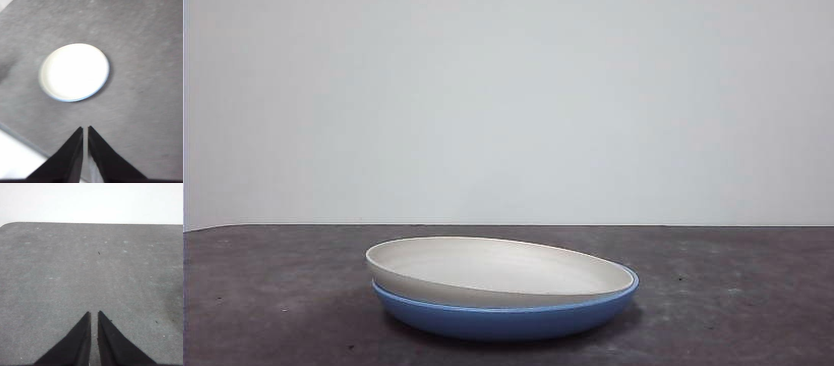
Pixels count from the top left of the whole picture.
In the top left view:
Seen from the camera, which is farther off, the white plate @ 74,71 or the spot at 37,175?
white plate @ 74,71

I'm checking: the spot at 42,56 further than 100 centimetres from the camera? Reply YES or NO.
NO

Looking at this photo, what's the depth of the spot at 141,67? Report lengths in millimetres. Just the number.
507

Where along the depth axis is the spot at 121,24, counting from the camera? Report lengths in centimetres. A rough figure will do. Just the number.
61

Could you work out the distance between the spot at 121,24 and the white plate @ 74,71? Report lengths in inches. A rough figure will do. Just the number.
10

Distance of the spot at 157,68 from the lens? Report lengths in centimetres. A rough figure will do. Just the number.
49

